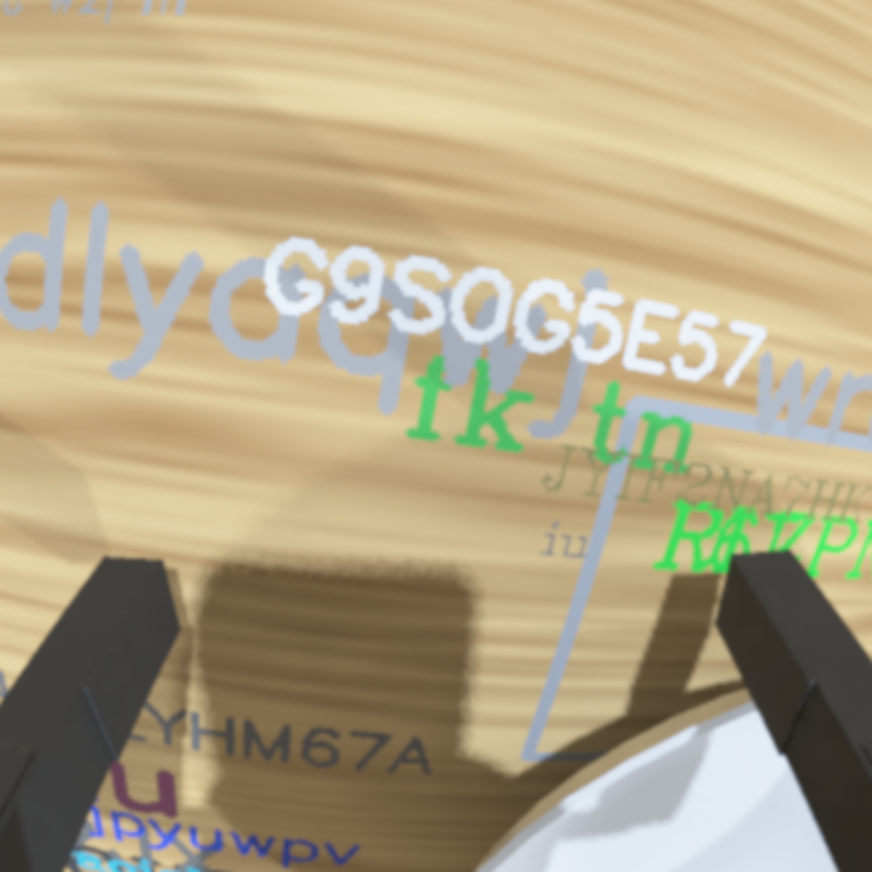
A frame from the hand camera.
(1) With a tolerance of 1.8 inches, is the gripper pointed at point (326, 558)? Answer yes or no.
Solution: Yes
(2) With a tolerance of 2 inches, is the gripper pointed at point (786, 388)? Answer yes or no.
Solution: No
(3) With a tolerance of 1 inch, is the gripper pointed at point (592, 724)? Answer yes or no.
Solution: No
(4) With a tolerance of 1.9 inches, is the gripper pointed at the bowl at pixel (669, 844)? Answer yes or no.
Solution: No
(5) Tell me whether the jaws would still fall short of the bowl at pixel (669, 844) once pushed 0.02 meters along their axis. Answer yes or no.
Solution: No
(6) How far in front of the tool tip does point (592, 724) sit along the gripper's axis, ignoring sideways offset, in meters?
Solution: ~0.013 meters
